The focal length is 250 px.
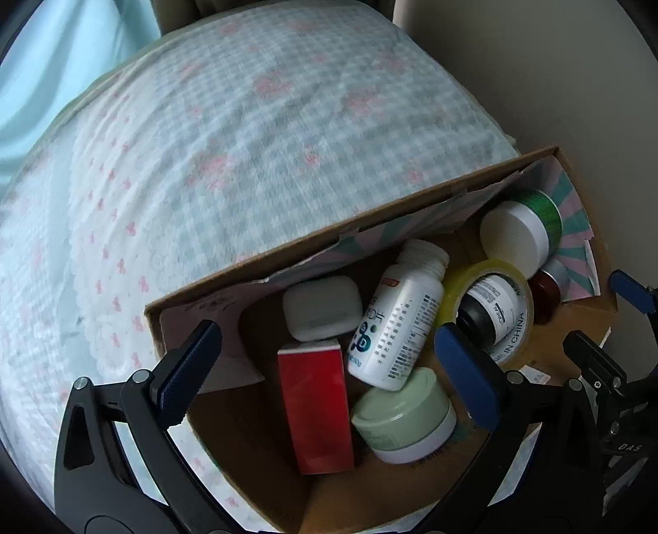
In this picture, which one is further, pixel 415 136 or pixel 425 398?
pixel 415 136

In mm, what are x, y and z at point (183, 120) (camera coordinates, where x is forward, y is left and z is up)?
(230, 170, 153)

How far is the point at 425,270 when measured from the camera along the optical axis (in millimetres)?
164

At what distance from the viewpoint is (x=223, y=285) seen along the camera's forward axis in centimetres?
10.9

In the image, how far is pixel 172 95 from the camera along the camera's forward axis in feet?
0.783

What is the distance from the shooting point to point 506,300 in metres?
0.151

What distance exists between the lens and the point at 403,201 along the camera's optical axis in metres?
0.112

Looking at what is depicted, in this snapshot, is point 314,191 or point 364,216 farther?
point 314,191

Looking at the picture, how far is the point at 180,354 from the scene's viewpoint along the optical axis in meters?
0.078

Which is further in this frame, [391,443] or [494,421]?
[391,443]

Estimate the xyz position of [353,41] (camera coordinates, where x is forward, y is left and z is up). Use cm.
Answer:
(26.8, -3.6, 30.2)

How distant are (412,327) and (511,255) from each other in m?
0.108

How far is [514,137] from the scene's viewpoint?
374 millimetres

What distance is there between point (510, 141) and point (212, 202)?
384mm

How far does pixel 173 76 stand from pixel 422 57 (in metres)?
0.360

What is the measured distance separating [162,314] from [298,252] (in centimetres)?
7.6

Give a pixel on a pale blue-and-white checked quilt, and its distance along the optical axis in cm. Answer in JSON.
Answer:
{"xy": [255, 136], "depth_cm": 22.6}

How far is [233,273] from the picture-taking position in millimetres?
104
